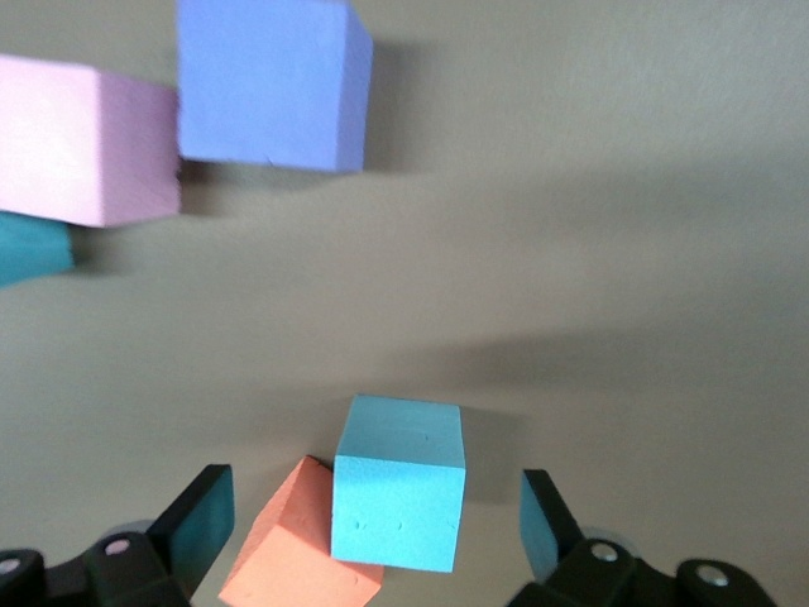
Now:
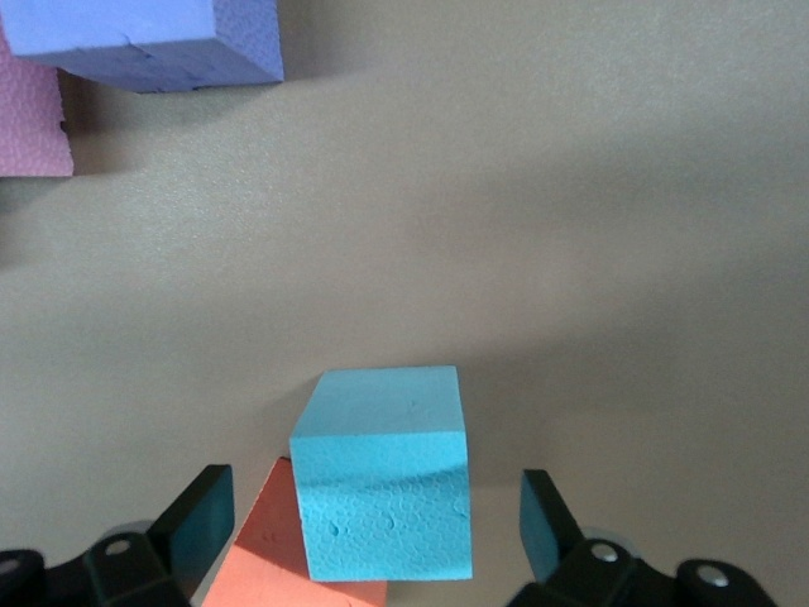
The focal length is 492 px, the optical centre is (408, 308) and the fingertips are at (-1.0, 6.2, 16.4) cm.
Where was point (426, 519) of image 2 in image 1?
[426, 525]
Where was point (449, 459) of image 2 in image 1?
[449, 486]
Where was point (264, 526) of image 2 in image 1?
[297, 511]
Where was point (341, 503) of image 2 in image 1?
[365, 506]
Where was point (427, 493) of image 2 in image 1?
[430, 507]
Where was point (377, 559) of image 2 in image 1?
[384, 549]
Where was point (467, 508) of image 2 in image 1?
[457, 522]
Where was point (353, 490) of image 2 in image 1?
[376, 497]
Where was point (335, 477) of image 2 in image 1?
[364, 487]
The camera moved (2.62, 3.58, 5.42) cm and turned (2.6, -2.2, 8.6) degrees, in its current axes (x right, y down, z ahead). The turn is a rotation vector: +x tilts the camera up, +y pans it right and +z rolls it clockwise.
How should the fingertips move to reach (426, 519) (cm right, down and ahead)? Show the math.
Same point in image 1: (426, 525)
Lens distortion: small
Corrected for the turn = (426, 525) rotated by (-2.6, 2.2, -8.6) degrees = (480, 546)
Disparity in x = 480 − 426 = 54 px
Pixels from centre = 480 − 408 = 72 px
Depth = (focal length × move right − pixels from centre × move ahead) ÷ disparity = (492 × 2.62 − 72 × 5.42) ÷ 54 = (1289.04 − 390.24) ÷ 54 = 898.8 ÷ 54 = 16.6 cm
Right of the camera = (x − centre x) × depth ÷ focal length = (426 − 408) × 16.6 ÷ 492 = 0.6 cm
Down from the camera = (y − centre y) × depth ÷ focal length = (519 − 308) × 16.6 ÷ 492 = 7.1 cm
Offset = (right, down, depth) − fingertips = (0.6, 7.1, 16.6) − (-1.0, 6.2, 16.4) = (1.6, 0.9, 0.2) cm
If I closed now, would that point be between the fingertips? maybe
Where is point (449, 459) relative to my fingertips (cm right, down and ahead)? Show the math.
Same point in image 1: (449, 486)
Lens distortion: small
Corrected for the turn = (449, 486) rotated by (-2.6, 2.2, -8.6) degrees = (497, 503)
Disparity in x = 497 − 449 = 48 px
Pixels from centre = 497 − 408 = 89 px
Depth = (focal length × move right − pixels from centre × move ahead) ÷ disparity = (492 × 2.62 − 89 × 5.42) ÷ 48 = (1289.04 − 482.38) ÷ 48 = 806.66 ÷ 48 = 16.8 cm
Right of the camera = (x − centre x) × depth ÷ focal length = (449 − 408) × 16.8 ÷ 492 = 1.4 cm
Down from the camera = (y − centre y) × depth ÷ focal length = (459 − 308) × 16.8 ÷ 492 = 5.2 cm
Offset = (right, down, depth) − fingertips = (1.4, 5.2, 16.8) − (-1.0, 6.2, 16.4) = (2.4, -1.0, 0.4) cm
If I closed now, would that point be between the fingertips? maybe
